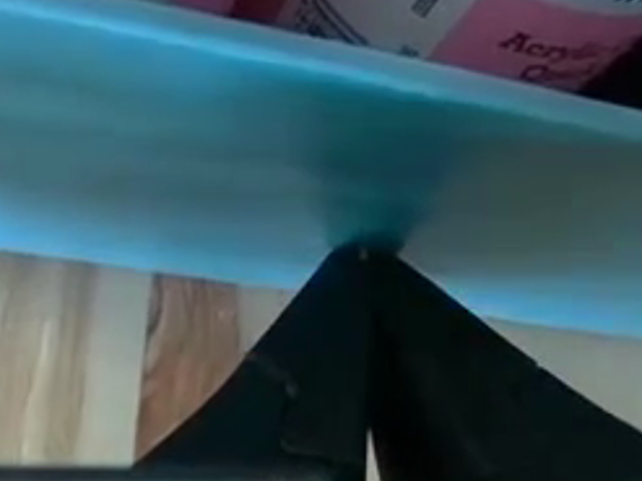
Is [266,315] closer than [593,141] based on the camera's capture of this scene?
No

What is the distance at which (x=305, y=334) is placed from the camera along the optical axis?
81 mm

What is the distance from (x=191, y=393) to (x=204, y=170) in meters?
0.056

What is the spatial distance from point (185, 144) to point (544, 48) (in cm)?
4.2

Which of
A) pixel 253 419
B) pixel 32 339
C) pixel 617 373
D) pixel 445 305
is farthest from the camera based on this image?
pixel 617 373

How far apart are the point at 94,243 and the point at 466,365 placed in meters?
0.063

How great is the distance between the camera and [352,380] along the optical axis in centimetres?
7.3

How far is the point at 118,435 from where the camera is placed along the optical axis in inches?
4.94

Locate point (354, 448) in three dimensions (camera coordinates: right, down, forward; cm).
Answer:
(0.2, 1.5, 6.3)

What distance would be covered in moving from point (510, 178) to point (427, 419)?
0.079ft

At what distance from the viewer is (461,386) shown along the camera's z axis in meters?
0.072

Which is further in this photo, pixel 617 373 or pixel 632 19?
pixel 617 373

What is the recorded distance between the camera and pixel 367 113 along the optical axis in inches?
2.72

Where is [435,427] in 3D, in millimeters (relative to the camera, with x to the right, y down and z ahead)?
(9, 15, 72)

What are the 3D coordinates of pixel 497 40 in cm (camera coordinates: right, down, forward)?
(2.0, -2.2, 9.3)

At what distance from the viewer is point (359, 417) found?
0.222ft

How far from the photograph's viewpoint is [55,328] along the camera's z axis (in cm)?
12.7

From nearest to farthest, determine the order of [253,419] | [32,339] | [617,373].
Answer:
[253,419]
[32,339]
[617,373]

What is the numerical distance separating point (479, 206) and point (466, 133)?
0.065 ft

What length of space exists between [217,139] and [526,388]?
0.112 feet

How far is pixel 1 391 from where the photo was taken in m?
0.122

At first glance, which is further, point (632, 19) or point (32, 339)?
point (32, 339)

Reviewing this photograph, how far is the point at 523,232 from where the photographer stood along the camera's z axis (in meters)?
0.098
